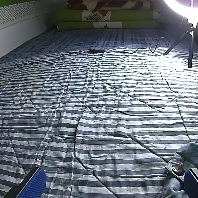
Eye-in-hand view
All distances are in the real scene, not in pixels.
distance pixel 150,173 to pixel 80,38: 995 mm
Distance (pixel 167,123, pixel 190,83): 213 mm
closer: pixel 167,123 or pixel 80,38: pixel 167,123
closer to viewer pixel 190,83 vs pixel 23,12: pixel 190,83
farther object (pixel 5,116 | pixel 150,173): pixel 5,116
